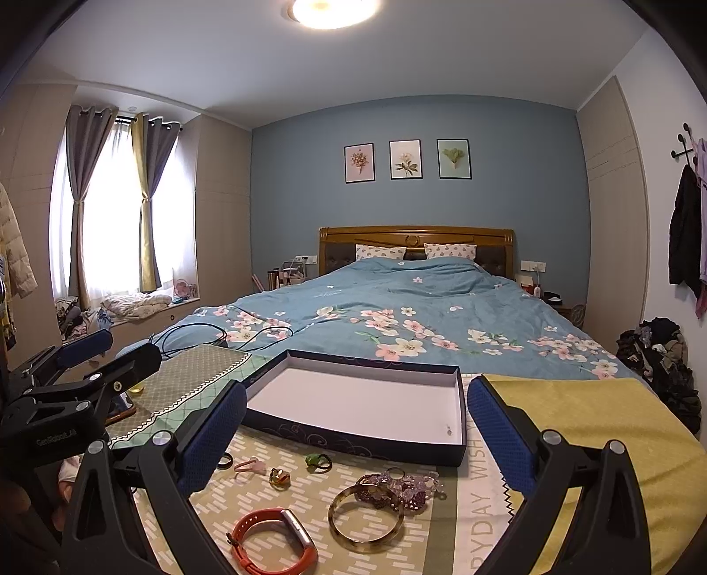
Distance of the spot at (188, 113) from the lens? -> 1.81m
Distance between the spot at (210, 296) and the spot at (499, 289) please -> 2.53m
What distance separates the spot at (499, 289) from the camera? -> 1.58m
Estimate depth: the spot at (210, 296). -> 2.45m
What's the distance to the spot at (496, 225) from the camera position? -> 2.10m
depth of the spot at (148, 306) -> 1.78m
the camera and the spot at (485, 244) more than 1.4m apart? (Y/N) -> Y
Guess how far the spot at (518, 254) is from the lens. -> 2.08m
